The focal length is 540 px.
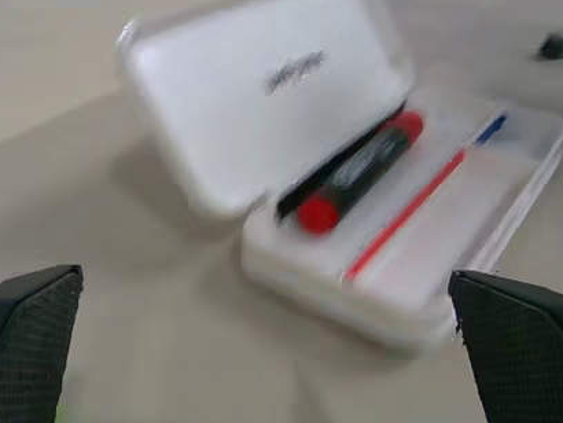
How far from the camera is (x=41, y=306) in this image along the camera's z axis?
0.079 metres

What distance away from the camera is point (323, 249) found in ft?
0.703

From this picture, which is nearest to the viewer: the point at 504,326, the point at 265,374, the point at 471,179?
the point at 504,326

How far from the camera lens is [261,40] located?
259 millimetres

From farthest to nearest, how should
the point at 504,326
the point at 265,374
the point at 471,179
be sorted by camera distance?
the point at 471,179, the point at 265,374, the point at 504,326

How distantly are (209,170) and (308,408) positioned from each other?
0.103 meters

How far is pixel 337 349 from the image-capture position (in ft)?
0.604

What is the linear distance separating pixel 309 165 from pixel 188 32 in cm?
7.9

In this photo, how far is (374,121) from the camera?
0.972ft

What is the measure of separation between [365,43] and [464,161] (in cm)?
9.0

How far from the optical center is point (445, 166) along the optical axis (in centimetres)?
27.7

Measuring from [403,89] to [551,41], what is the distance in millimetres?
183

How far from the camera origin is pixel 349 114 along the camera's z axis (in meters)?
0.293

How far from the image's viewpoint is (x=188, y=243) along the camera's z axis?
226 mm

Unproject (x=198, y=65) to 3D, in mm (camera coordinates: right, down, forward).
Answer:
(-35, -61, 230)

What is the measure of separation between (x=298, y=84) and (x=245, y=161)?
5.9cm

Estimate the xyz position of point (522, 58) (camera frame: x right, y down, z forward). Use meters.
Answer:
(0.182, -0.116, 0.438)

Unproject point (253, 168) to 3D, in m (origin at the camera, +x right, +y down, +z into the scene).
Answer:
(-0.013, -0.019, 0.237)

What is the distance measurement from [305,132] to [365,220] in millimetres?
58

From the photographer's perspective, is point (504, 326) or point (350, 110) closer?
point (504, 326)

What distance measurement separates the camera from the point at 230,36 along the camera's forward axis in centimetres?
24.6

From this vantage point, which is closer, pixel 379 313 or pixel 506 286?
pixel 506 286

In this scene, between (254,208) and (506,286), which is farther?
(254,208)
